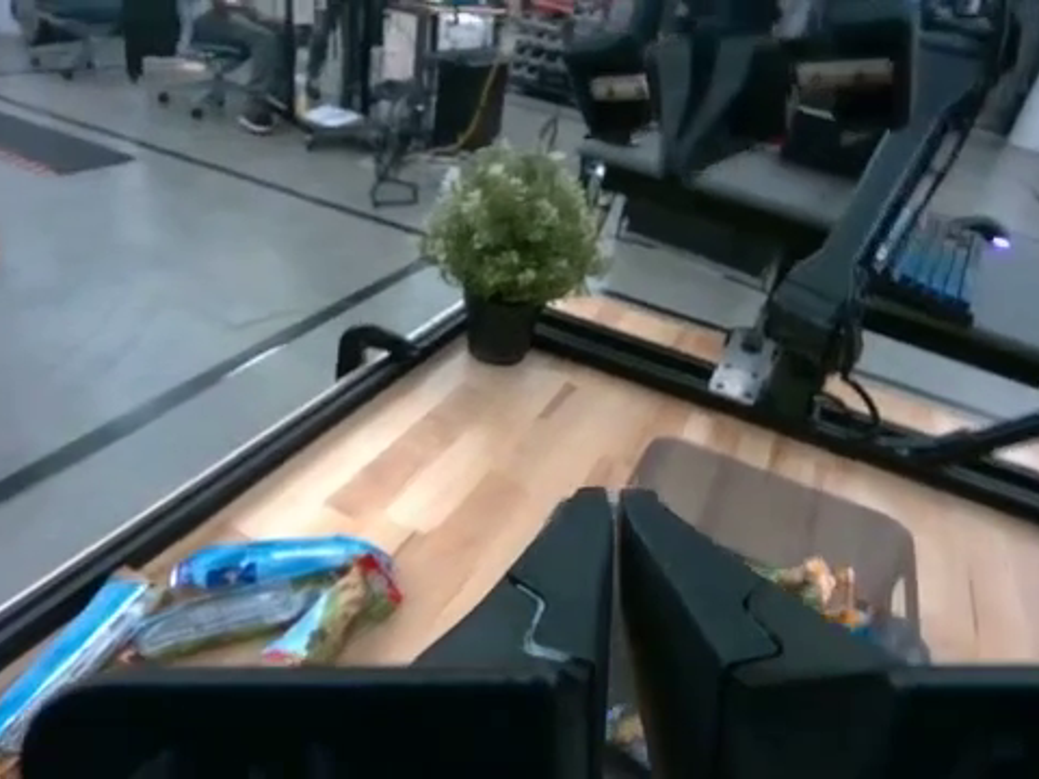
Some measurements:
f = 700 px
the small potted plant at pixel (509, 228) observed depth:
25.3 inches
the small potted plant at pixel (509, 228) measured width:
6.0 inches
